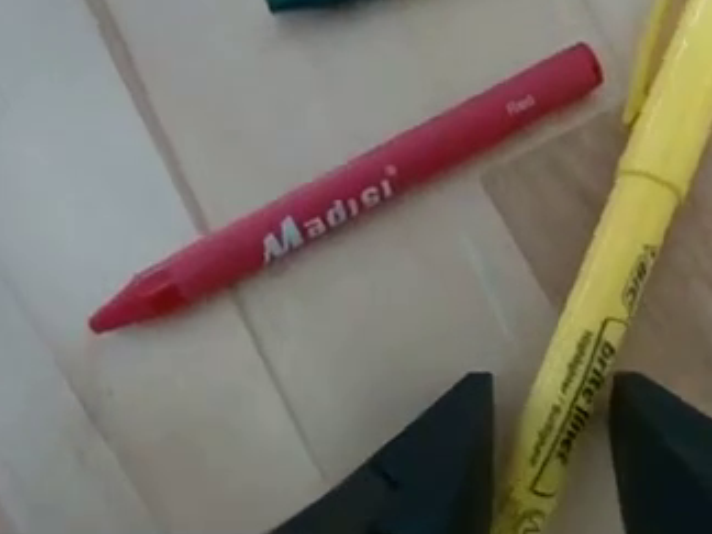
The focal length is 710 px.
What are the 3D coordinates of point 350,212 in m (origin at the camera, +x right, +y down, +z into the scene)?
(0.000, -0.007, 0.096)

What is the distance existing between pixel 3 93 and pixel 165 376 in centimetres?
4.2

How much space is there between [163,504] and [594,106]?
0.076 metres

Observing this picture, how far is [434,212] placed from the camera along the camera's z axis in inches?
3.72

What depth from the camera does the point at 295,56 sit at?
0.322ft

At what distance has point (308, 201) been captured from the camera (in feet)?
0.313

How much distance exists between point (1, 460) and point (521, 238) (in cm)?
7.0

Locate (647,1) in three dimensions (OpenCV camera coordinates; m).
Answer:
(0.041, -0.038, 0.096)

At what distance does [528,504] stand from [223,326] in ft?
0.149

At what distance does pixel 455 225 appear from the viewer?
3.69 inches

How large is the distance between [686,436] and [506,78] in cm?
5.3

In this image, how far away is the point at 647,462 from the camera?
8.1 centimetres

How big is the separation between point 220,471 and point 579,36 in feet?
0.245

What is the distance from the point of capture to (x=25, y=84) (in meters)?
0.101

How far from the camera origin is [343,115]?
97 mm

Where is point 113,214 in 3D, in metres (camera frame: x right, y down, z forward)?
(-0.030, -0.007, 0.098)

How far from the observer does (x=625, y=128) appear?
93 millimetres

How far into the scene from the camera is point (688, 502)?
0.068 m
